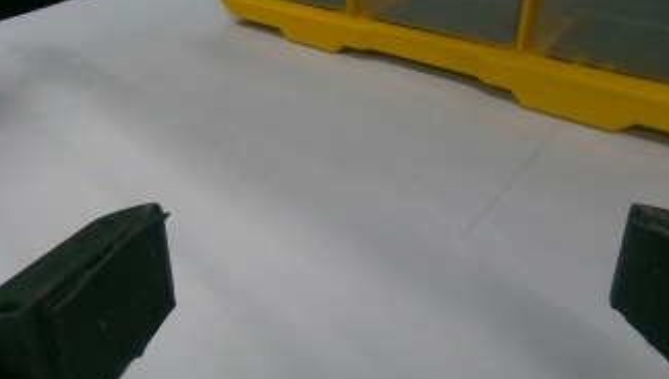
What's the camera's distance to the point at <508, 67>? 24.7 centimetres
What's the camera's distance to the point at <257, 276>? 18.2 centimetres
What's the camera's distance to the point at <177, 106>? 29.7 centimetres
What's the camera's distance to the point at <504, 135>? 23.6 centimetres
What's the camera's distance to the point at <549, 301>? 15.8 centimetres
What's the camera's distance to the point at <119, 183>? 24.0 centimetres
